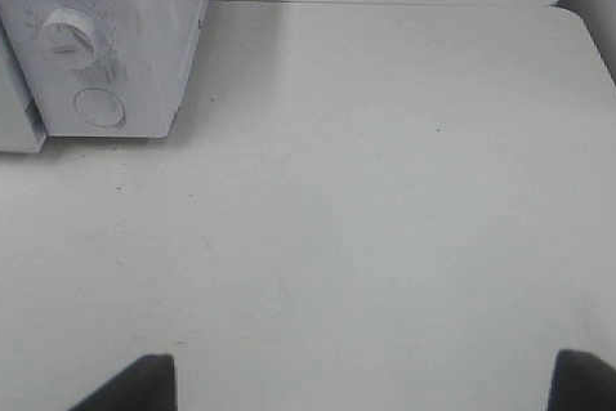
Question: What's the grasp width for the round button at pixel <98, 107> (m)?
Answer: About 0.037 meters.

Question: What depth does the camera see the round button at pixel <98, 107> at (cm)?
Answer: About 48.8 centimeters.

